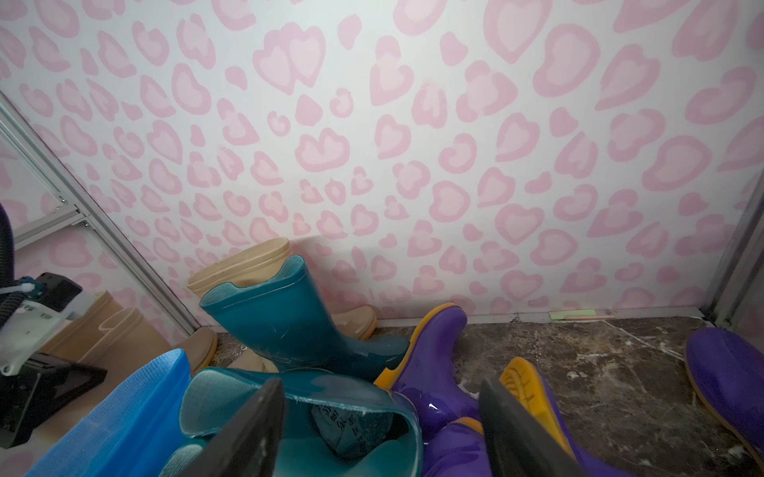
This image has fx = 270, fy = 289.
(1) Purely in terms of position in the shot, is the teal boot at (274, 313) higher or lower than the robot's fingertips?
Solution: higher
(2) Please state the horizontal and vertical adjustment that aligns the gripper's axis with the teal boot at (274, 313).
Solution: left 15.1 cm and down 17.1 cm
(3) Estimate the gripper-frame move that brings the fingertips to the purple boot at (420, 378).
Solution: right 6.1 cm, down 27.3 cm and forward 21.5 cm
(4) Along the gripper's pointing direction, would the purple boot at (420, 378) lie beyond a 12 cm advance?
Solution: yep
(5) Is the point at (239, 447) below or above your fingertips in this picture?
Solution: below
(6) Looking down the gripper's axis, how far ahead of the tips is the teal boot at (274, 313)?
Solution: ~23.3 cm
